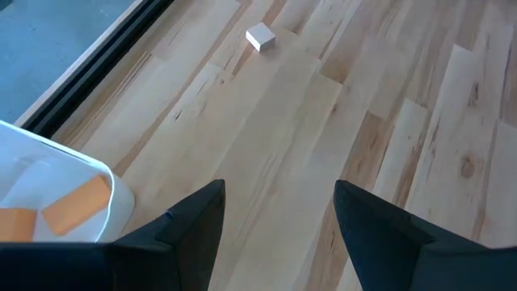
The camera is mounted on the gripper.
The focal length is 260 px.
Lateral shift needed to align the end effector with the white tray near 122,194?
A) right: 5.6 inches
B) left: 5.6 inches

B

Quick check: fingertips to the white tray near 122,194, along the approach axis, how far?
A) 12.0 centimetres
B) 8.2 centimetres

A

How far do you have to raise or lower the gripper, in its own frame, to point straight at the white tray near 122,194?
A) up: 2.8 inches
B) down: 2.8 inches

B

